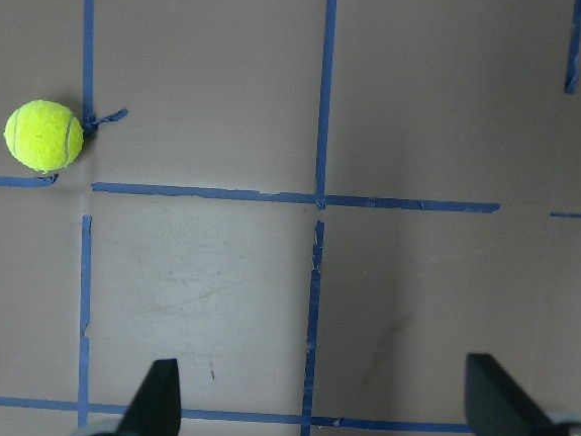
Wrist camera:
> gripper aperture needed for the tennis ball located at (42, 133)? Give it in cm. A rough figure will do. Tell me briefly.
The physical width of the tennis ball located at (42, 133) comes out to 6 cm.
